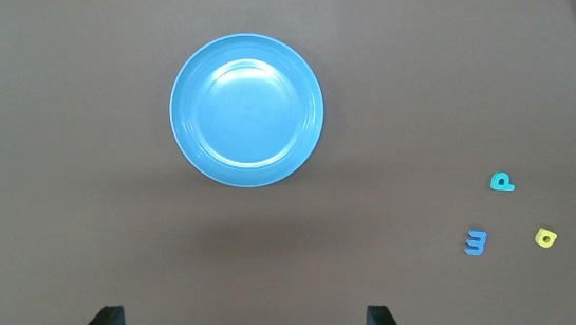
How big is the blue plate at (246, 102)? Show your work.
Real size ≈ 19.6 cm
Edges: (246, 34), (246, 186)
Size in pixels = 186 − 34 = 152 px
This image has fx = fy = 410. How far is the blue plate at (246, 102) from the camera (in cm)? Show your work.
Distance = focal length × real size ÷ size in pixels = 410 × 19.6 ÷ 152 = 52.9 cm
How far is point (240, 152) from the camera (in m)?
0.553
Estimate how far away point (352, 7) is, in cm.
53.1
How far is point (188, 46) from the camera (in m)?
0.533
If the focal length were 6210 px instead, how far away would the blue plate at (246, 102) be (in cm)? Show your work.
Distance = focal length × real size ÷ size in pixels = 6210 × 19.6 ÷ 152 = 800.8 cm
